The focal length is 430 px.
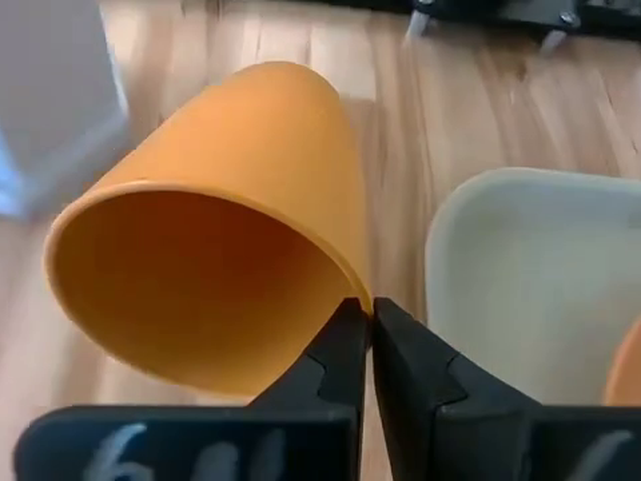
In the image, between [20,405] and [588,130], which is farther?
[588,130]

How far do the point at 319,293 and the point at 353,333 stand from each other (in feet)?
0.175

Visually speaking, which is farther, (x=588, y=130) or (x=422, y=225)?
(x=588, y=130)

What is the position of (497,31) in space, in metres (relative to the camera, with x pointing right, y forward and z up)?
(0.132, 0.319, 0.156)

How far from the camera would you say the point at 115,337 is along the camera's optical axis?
117mm

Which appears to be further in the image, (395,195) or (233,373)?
(395,195)

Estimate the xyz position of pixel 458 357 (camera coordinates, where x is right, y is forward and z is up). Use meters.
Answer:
(0.024, 0.073, -0.020)

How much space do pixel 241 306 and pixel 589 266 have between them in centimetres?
20.1

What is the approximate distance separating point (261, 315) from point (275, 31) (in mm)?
217

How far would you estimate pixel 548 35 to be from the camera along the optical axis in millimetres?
316

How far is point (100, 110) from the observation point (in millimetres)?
222

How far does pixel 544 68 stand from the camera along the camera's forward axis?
30.8cm

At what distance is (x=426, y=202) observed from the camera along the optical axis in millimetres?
243

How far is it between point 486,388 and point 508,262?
0.608ft

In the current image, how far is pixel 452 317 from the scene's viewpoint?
204 millimetres

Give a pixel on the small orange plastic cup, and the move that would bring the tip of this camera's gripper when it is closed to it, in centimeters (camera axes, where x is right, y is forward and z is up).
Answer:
(215, 229), offset (-4.9, 4.0, 2.4)

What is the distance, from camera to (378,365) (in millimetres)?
90

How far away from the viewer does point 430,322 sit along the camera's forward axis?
0.630 ft
